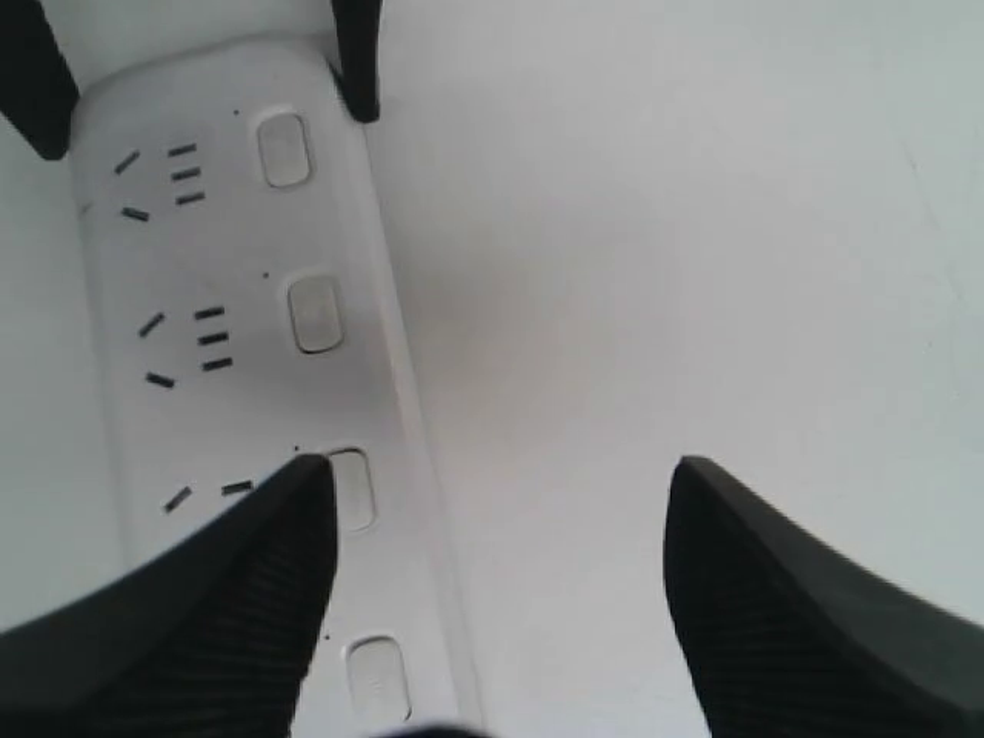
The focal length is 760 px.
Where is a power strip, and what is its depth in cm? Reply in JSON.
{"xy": [251, 339], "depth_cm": 18.2}
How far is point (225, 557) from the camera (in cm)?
8.4
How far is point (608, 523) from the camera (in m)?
0.193
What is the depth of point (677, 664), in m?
0.187
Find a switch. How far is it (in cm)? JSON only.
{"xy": [315, 319], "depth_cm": 18.2}
